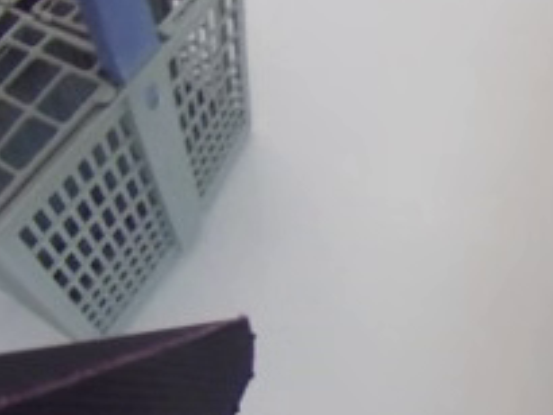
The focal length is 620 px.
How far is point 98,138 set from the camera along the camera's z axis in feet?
0.606

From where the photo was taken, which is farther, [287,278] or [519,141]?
[519,141]

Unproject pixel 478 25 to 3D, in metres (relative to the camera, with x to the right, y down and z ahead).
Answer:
(0.125, -0.116, 0.360)

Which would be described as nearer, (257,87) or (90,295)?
(90,295)

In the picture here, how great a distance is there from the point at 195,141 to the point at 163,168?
1.24 inches

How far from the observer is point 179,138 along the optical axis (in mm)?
233

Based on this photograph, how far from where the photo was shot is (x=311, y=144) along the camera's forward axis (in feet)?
1.037

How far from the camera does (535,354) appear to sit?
0.825 ft

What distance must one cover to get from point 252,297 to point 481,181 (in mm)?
129

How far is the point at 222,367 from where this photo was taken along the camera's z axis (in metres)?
0.096

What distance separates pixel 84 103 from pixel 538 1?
321 millimetres

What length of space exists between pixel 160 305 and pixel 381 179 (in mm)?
124

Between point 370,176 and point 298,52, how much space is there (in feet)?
0.312

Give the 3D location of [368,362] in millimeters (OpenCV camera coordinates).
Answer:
(37, 67, 256)

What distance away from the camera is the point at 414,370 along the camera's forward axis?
0.253 meters

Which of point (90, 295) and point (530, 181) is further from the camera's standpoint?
point (530, 181)

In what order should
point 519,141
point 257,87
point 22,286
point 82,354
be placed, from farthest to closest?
point 257,87, point 519,141, point 22,286, point 82,354

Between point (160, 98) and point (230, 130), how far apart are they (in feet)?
0.283

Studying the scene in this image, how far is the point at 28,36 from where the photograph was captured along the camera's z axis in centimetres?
20.0

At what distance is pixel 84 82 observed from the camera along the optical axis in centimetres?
18.5

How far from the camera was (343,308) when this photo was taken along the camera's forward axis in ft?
0.885

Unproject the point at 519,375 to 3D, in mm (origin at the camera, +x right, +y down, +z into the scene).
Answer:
(103, 76, 247)

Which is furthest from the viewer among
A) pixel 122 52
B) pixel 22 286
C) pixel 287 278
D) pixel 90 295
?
pixel 287 278
